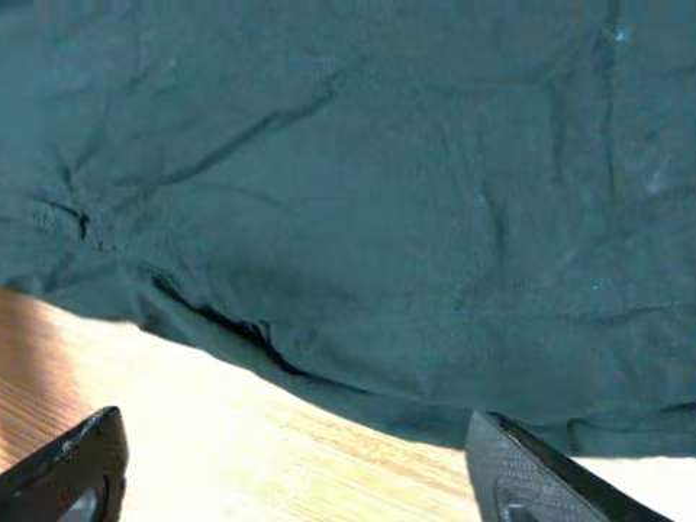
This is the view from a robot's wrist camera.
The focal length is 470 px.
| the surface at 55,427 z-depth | 30.9 cm |
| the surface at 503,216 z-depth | 21.5 cm |
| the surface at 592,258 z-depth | 20.2 cm |
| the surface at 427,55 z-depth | 22.4 cm |
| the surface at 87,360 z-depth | 29.7 cm |
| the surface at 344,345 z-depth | 24.0 cm |
